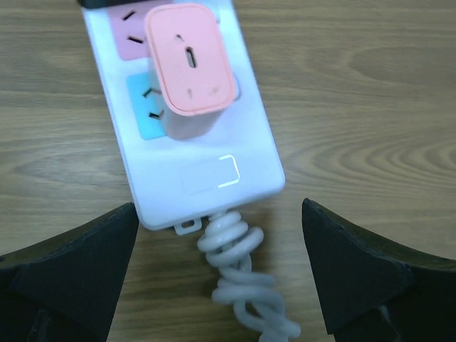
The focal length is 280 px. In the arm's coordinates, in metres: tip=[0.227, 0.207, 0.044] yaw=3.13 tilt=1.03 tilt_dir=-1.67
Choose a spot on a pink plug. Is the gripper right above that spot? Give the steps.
Pink plug: at (190, 67)
Where the gripper would land: (219, 209)
Gap right in the picture ≈ -0.017 m
Gap up in the picture ≈ 0.048 m
Picture right, in the arm's axes = (cos(yaw), sin(yaw)) = (cos(3.13), sin(3.13)) = (-1.000, 0.012)
Picture up, in the arm's axes = (-sin(yaw), cos(yaw)) = (-0.012, -1.000)
Move = gap right · picture right + gap up · picture up = -0.017 · (-1.000, 0.012) + 0.048 · (-0.012, -1.000) = (0.016, -0.048) m
Goal = tip + move = (0.227, 0.207) + (0.016, -0.048) = (0.243, 0.159) m
Length of the move = √(0.016² + (-0.048)²) = 0.051 m
Lined up (within 0.02 m)? 0.051 ≥ 0.02, so no
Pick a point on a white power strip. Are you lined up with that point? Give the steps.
White power strip: at (184, 181)
Where the gripper would land: (219, 209)
Gap right in the picture ≈ -0.019 m
Gap up in the picture ≈ 0.012 m
Picture right, in the arm's axes = (cos(yaw), sin(yaw)) = (cos(3.13), sin(3.13)) = (-1.000, 0.012)
Picture up, in the arm's axes = (-sin(yaw), cos(yaw)) = (-0.012, -1.000)
Move = gap right · picture right + gap up · picture up = -0.019 · (-1.000, 0.012) + 0.012 · (-0.012, -1.000) = (0.019, -0.012) m
Goal = tip + move = (0.227, 0.207) + (0.019, -0.012) = (0.246, 0.195) m
Length of the move = √(0.019² + (-0.012)²) = 0.022 m
Lined up (within 0.02 m)? 0.022 ≥ 0.02, so no
